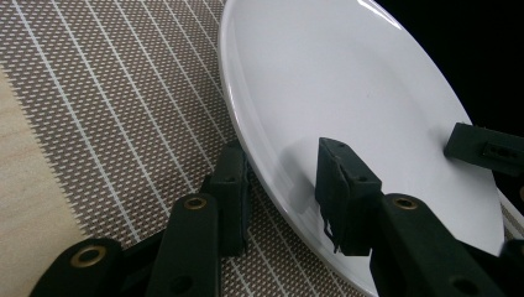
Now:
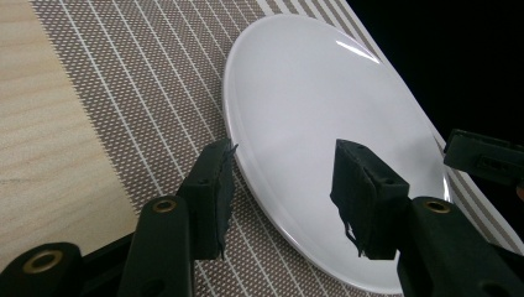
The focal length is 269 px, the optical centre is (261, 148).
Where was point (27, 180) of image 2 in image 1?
out of view
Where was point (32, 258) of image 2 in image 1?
on the gripper
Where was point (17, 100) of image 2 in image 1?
out of view
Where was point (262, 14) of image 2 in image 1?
out of view
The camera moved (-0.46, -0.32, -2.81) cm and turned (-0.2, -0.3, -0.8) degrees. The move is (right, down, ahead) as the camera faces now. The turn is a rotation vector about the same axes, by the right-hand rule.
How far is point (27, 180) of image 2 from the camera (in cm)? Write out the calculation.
Same point in image 1: out of view, so can't triangulate
Estimated depth: about 10.1 cm
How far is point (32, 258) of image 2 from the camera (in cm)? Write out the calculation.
Same point in image 1: it moves with the camera, so can't triangulate
Estimated depth: about 5.4 cm
